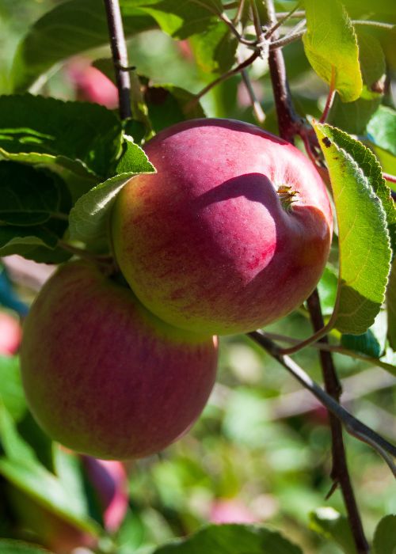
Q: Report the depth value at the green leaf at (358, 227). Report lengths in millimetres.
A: About 388 mm.
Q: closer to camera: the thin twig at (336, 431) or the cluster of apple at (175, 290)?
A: The cluster of apple.
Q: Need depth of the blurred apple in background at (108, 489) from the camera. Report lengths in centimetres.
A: About 65.5 cm.
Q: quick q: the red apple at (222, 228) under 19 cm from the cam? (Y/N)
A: N.
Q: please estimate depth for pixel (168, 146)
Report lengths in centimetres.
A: About 38.9 cm.
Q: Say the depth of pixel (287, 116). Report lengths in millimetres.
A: About 433 mm.
